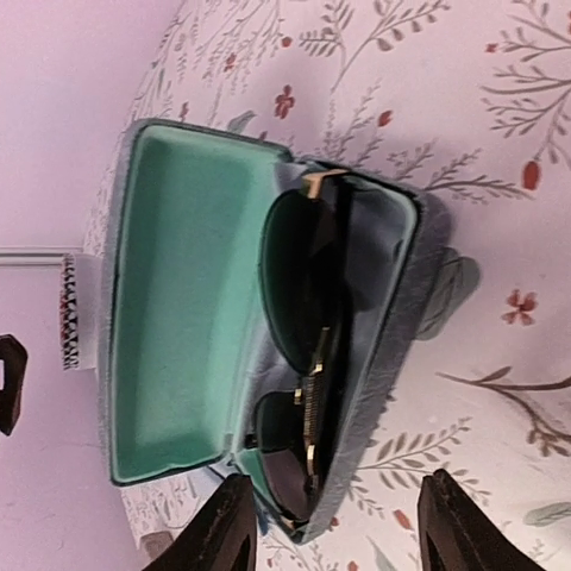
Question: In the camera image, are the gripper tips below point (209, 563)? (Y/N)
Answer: N

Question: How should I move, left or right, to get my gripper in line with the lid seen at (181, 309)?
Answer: left

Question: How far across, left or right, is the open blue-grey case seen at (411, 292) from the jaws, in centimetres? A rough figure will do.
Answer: right: 2

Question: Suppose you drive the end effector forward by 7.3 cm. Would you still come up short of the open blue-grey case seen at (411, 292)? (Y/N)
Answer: N

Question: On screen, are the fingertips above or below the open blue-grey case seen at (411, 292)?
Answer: below

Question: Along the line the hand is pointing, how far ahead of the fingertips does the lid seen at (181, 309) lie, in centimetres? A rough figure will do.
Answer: 7

